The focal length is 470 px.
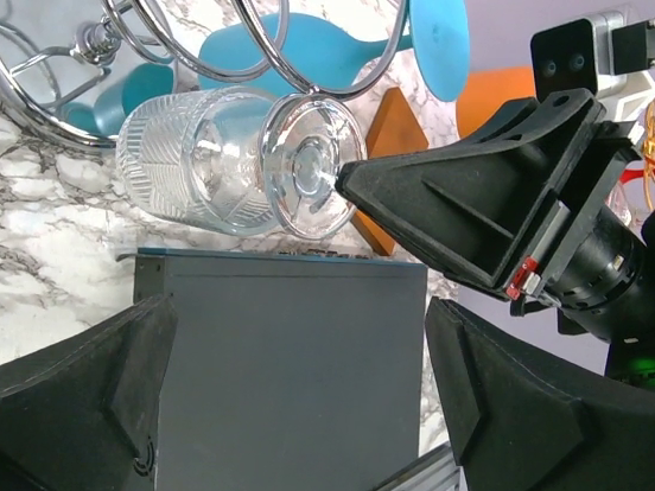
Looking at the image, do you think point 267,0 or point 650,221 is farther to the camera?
point 267,0

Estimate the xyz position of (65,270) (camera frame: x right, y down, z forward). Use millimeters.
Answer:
(-190, 19, 333)

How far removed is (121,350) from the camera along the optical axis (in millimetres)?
108

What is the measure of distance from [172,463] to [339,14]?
534 millimetres

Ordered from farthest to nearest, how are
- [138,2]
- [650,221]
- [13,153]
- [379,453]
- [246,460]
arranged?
[379,453], [246,460], [13,153], [650,221], [138,2]

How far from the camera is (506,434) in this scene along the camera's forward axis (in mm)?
88

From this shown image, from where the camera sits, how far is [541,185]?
0.210 m

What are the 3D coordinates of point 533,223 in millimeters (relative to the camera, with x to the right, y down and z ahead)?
(92, -10, 209)

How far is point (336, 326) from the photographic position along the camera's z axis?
0.522 m

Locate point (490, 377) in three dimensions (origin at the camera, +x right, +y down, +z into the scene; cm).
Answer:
(3.4, 2.7, 9.6)

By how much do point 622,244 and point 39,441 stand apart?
0.834 ft

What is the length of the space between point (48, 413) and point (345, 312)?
0.463 meters

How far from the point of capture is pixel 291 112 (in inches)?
6.55

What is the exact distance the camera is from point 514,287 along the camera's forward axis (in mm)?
206

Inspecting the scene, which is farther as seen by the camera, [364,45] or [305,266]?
[305,266]

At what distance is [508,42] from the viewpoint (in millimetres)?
807

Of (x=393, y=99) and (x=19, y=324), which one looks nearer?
(x=19, y=324)

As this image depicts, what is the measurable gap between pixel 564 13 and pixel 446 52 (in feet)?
1.915

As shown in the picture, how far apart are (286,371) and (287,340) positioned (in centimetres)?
3.1

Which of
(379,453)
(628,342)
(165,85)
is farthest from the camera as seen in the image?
(379,453)

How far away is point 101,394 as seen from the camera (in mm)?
98

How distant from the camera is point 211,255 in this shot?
38.3 cm
